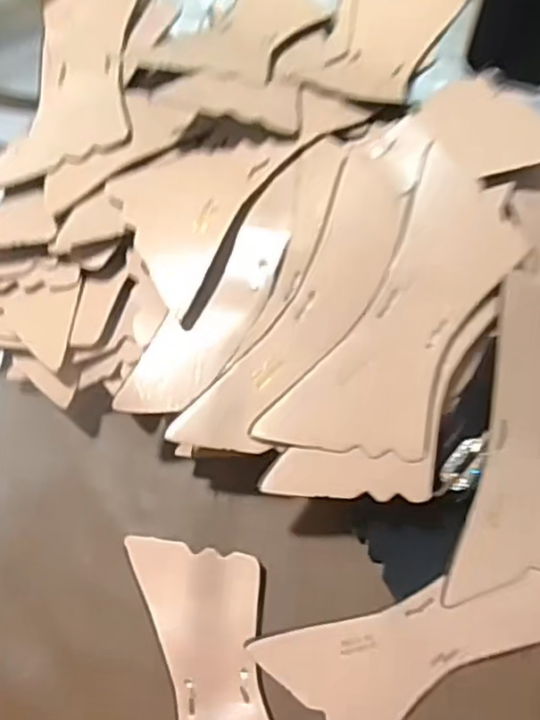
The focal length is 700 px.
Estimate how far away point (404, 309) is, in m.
0.45
